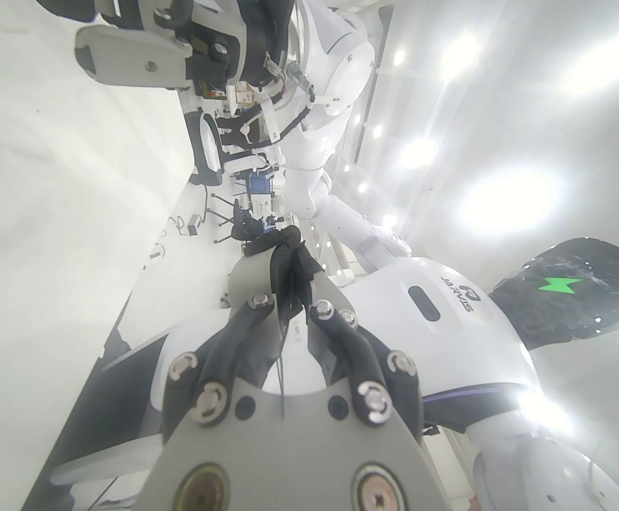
> Which is the far one, the point at (522,59) or the point at (423,208)?
point at (423,208)
> Which is the far one, the point at (193,243) or the point at (176,265)?
point at (193,243)
> Which is the far one, the point at (90,325) or the point at (390,41)?
point at (390,41)
> Estimate the distance from the camera to the point at (516,40). Give it in m. Digits only.
2.94
